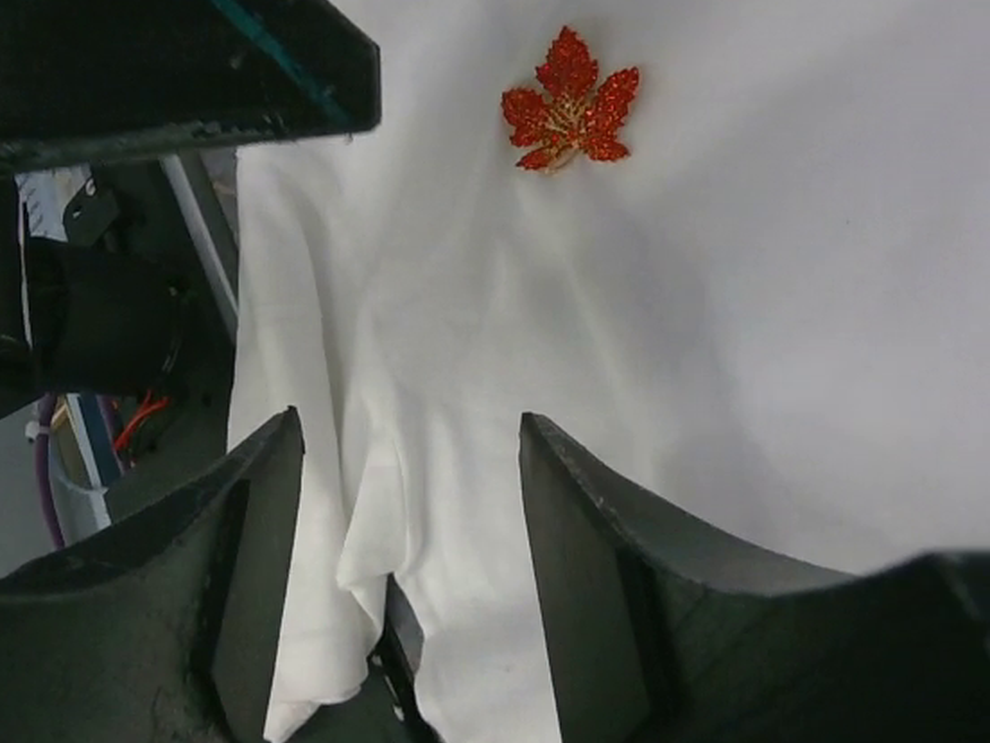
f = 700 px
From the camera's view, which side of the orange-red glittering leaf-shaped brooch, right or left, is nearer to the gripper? left
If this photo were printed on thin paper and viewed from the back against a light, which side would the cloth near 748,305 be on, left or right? left
